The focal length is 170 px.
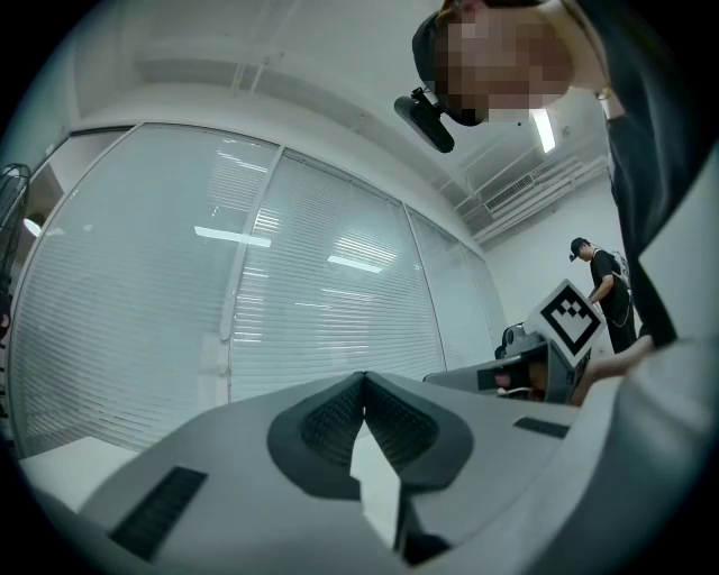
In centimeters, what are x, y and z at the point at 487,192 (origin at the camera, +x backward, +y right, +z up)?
(-244.5, 231.5, 174.5)

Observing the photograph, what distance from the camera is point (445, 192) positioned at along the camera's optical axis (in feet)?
8.454

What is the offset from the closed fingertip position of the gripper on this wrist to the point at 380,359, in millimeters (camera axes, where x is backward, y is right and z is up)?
(-608, 79, -271)

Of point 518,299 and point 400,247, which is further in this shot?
point 518,299

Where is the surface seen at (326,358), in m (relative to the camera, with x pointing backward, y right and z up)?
(-0.599, -0.129, -0.268)

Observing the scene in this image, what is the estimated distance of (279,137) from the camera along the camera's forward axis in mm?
908

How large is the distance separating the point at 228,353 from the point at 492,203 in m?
3.452

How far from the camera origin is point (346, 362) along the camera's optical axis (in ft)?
2.086

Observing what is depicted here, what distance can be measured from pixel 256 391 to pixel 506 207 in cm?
351.3

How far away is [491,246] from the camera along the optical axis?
264.2cm

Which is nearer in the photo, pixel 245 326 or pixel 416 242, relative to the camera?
pixel 245 326

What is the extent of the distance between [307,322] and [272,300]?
15.3 centimetres

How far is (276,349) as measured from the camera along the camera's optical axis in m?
0.518

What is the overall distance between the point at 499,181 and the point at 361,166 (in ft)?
8.865

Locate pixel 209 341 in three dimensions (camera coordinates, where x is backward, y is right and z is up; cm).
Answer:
(-40.2, -46.2, -16.7)

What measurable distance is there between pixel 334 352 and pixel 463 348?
1016 mm

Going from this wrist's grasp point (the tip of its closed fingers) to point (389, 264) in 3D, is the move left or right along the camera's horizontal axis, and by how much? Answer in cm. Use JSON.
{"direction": "right", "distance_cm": 16.5}

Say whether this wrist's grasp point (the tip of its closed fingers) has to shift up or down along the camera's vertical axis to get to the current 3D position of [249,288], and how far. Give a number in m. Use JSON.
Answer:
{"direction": "up", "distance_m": 0.051}

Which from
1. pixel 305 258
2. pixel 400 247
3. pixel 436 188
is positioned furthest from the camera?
pixel 436 188

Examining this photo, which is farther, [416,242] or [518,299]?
[518,299]

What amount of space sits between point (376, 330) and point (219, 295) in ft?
2.124

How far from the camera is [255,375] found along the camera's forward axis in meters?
0.448

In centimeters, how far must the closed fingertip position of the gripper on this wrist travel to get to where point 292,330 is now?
53.9

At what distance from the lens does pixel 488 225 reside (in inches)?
103.37

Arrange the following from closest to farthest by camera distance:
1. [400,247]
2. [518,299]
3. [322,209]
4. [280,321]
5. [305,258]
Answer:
[280,321] < [305,258] < [322,209] < [400,247] < [518,299]

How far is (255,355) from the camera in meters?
0.473

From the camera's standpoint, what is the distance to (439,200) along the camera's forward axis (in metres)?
2.321
